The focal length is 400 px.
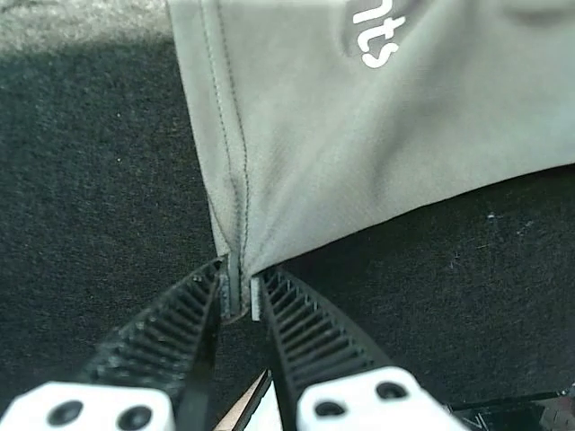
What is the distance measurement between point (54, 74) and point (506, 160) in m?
0.20

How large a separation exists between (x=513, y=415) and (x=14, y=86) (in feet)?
1.03

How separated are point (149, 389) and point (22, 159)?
6.02 inches

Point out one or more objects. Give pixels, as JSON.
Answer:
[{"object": "grey shirt", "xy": [358, 135]}]

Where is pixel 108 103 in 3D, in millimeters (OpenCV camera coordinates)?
(-78, -48, 178)

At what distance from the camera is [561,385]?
23.6 centimetres

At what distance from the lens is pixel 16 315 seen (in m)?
0.21

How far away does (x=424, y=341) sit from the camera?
225 mm

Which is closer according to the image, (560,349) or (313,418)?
(313,418)

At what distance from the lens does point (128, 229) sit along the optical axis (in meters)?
0.20

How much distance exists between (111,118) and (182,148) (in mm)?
33

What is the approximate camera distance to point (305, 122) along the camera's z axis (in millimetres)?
157

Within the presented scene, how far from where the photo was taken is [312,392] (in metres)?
0.08

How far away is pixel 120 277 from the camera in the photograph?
0.21 meters

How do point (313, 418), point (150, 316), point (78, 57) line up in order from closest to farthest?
point (313, 418), point (150, 316), point (78, 57)

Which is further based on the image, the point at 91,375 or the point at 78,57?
the point at 78,57

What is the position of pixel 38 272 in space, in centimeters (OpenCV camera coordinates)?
(-12.6, 2.9, 20.7)

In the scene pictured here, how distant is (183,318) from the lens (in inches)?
4.11
